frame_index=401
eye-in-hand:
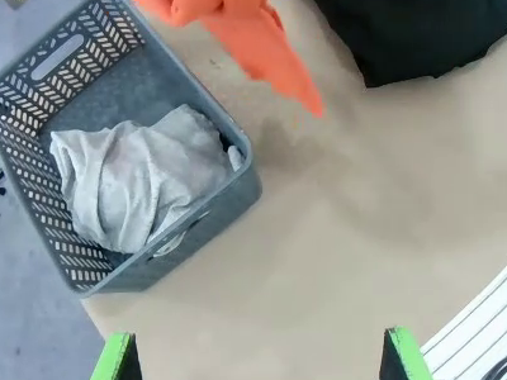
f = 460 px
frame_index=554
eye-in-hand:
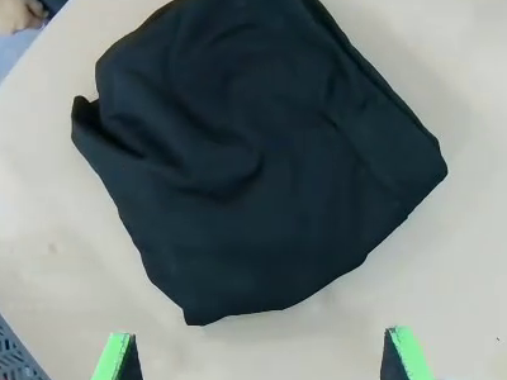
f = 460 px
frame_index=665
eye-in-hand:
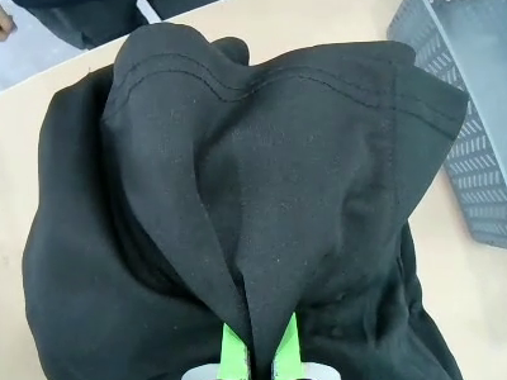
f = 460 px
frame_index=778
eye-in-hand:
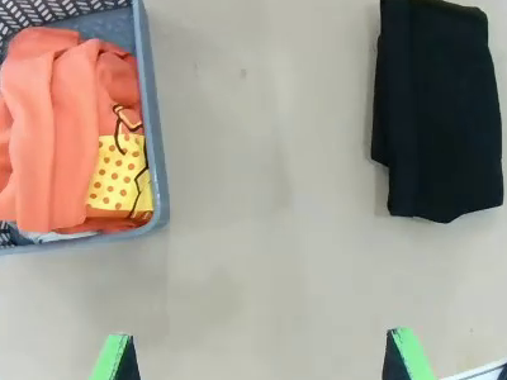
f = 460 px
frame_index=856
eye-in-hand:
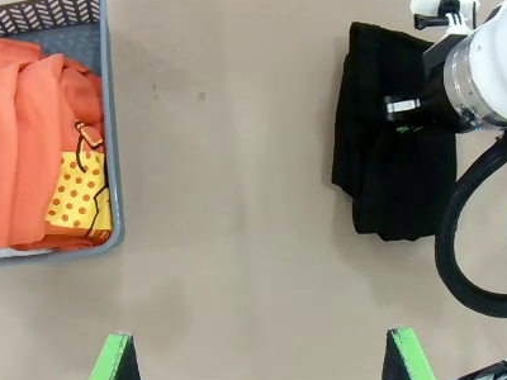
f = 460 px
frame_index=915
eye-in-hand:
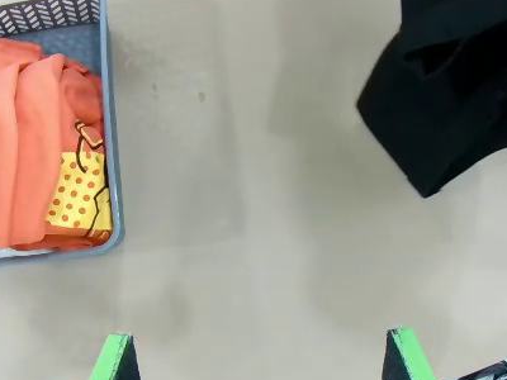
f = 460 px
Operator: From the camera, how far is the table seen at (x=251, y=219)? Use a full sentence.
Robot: Relative to the camera, the table seen at (x=251, y=219) sits at a depth of 20.8 inches.
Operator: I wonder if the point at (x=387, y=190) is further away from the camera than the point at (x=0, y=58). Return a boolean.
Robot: True
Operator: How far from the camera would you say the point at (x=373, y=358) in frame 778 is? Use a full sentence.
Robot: In camera coordinates, the point at (x=373, y=358) in frame 778 has a depth of 19.8 inches.
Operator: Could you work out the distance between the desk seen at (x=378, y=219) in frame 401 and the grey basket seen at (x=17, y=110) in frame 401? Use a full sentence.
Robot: The Euclidean distance from the desk seen at (x=378, y=219) in frame 401 to the grey basket seen at (x=17, y=110) in frame 401 measures 18.7 inches.
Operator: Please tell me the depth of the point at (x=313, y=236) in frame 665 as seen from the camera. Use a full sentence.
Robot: From the look of it, the point at (x=313, y=236) in frame 665 is 5.3 inches from the camera.
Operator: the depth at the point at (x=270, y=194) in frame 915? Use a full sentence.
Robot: Seen from the camera, the point at (x=270, y=194) in frame 915 lies at a depth of 21.1 inches.
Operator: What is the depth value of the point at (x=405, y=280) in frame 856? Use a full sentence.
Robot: Looking through the camera, the point at (x=405, y=280) in frame 856 is about 21.5 inches away.
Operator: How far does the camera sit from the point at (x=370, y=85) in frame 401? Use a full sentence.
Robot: The distance from the camera to the point at (x=370, y=85) in frame 401 is 20.1 inches.
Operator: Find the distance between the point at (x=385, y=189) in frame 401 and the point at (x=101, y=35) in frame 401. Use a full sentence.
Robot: The real-world distance between the point at (x=385, y=189) in frame 401 and the point at (x=101, y=35) in frame 401 is approximately 15.8 inches.
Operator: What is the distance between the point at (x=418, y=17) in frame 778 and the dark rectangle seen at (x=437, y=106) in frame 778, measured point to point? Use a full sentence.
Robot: The vector from the point at (x=418, y=17) in frame 778 to the dark rectangle seen at (x=437, y=106) in frame 778 has a length of 4.3 inches.
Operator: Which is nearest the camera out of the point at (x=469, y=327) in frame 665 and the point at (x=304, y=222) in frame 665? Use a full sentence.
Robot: Looking at the point at (x=469, y=327) in frame 665 and the point at (x=304, y=222) in frame 665, what sits nearer the lens is the point at (x=304, y=222) in frame 665.
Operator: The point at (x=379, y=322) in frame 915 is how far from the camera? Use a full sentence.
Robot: The point at (x=379, y=322) in frame 915 sits 21.0 inches from the camera.
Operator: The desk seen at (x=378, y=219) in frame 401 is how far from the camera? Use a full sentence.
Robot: The desk seen at (x=378, y=219) in frame 401 sits 19.5 inches from the camera.
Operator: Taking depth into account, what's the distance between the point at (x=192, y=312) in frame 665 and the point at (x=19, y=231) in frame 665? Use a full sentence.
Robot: In the real scene, the point at (x=192, y=312) in frame 665 and the point at (x=19, y=231) in frame 665 are separated by 16.2 inches, point to point.
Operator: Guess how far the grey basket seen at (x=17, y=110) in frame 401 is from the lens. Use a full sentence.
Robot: In camera coordinates, the grey basket seen at (x=17, y=110) in frame 401 has a depth of 21.5 inches.
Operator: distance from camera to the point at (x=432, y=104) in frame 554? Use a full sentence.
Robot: The point at (x=432, y=104) in frame 554 has a depth from the camera of 14.7 inches.
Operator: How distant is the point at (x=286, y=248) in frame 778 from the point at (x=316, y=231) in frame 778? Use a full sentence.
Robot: Taking depth into account, the point at (x=316, y=231) in frame 778 and the point at (x=286, y=248) in frame 778 are 1.6 inches apart.
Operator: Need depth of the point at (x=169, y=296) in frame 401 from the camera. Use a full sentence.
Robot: Seen from the camera, the point at (x=169, y=296) in frame 401 lies at a depth of 20.3 inches.
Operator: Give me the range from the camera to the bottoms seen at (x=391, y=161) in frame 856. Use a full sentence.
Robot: Seen from the camera, the bottoms seen at (x=391, y=161) in frame 856 lies at a depth of 20.2 inches.
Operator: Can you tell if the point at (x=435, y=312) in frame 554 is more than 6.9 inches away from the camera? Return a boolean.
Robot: True
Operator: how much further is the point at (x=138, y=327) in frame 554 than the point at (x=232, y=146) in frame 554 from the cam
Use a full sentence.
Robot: The depth gap between the point at (x=232, y=146) in frame 554 and the farther point at (x=138, y=327) in frame 554 is 3.0 inches.
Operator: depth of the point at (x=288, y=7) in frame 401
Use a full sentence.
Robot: Seen from the camera, the point at (x=288, y=7) in frame 401 lies at a depth of 23.0 inches.
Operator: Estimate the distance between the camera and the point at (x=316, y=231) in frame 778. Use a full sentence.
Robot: The point at (x=316, y=231) in frame 778 sits 20.3 inches from the camera.
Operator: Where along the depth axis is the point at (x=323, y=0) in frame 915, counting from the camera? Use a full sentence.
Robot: The estimated depth of the point at (x=323, y=0) in frame 915 from the camera is 23.3 inches.
